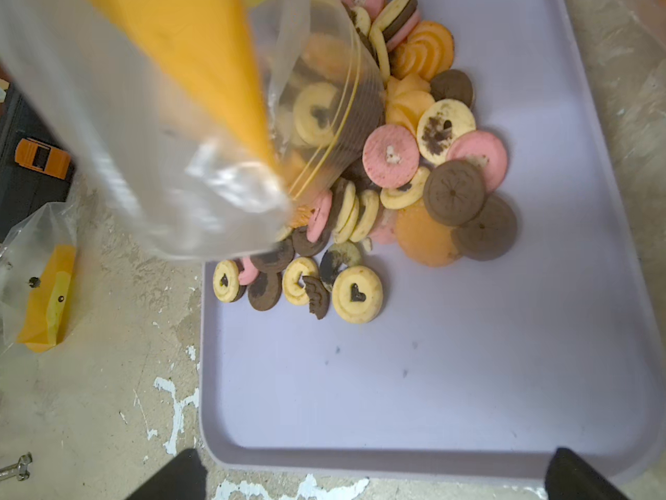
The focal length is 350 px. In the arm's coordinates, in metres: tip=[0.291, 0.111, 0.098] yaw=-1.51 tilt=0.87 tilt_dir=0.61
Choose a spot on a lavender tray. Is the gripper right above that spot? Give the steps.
Lavender tray: pixel (416, 380)
Going straight down, the gripper lands at: (470, 426)
Gap right in the picture: about -0.027 m
Gap up in the picture: about 0.018 m
Picture right, in the arm's axes = (cos(yaw), sin(yaw)) = (cos(-1.51), sin(-1.51)) = (0.061, -0.998)
Picture up, in the arm's axes = (-sin(yaw), cos(yaw)) = (0.998, 0.061)
Move = gap right * picture right + gap up * picture up = -0.027 * (0.061, -0.998) + 0.018 * (0.998, 0.061) = (0.016, 0.028) m
Target = tip + move = (0.291, 0.111) + (0.016, 0.028) = (0.307, 0.139) m
Length of the move = sqrt(0.016^2 + 0.028^2) = 0.032 m
Lined up (within 0.02 m)? 0.032 >= 0.02, so no
